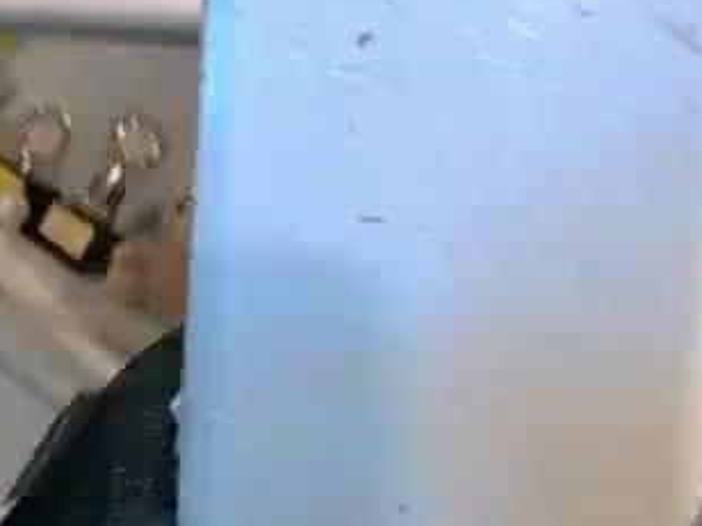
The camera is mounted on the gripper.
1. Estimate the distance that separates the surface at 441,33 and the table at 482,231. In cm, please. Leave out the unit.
1.7
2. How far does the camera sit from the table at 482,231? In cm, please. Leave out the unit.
7.7
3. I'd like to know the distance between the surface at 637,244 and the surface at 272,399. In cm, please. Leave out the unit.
3.3
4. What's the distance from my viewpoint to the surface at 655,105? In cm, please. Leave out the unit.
7.7
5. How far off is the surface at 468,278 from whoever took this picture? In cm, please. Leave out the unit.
7.7
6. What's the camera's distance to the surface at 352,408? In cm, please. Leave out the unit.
7.7
